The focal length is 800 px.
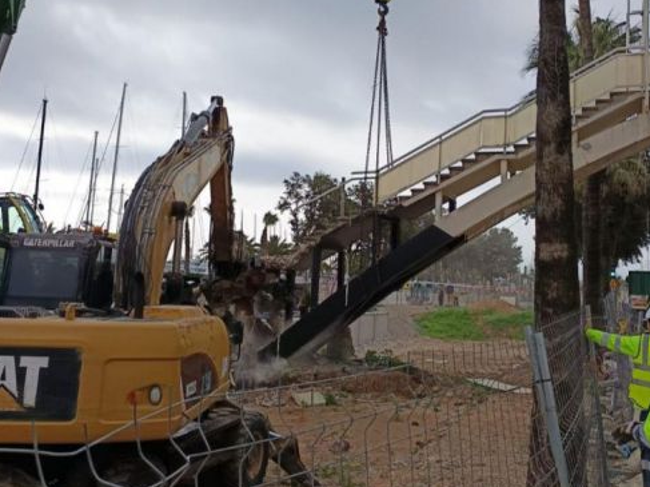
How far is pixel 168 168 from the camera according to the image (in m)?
9.08

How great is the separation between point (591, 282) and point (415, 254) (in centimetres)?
561

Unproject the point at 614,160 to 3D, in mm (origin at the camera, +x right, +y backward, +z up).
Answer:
(5596, -15206, 1598)

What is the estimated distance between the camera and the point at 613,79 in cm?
1492

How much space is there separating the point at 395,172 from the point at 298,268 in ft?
12.0

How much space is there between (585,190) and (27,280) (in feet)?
50.0

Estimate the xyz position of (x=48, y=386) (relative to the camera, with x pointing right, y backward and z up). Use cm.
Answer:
(-171, -504, -89)

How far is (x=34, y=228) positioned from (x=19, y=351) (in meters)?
12.4

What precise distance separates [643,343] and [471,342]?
95.1ft

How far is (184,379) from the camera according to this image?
556 centimetres

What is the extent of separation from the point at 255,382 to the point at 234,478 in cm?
1014

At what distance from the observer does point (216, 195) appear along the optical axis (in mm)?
12314

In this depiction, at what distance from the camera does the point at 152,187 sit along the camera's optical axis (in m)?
8.38

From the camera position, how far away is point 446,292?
58.7 meters

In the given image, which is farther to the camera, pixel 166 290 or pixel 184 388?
pixel 166 290

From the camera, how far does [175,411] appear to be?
17.7 ft

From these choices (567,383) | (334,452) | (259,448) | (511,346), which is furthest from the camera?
(511,346)

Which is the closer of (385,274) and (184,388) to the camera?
(184,388)

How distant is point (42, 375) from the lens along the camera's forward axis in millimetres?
5053

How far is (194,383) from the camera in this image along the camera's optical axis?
5.78 metres

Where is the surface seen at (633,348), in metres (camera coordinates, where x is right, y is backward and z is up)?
(2.64, -6.76, -0.91)

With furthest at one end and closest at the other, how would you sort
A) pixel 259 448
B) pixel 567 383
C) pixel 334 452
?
1. pixel 334 452
2. pixel 259 448
3. pixel 567 383

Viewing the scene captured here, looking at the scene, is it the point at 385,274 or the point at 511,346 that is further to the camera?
the point at 511,346
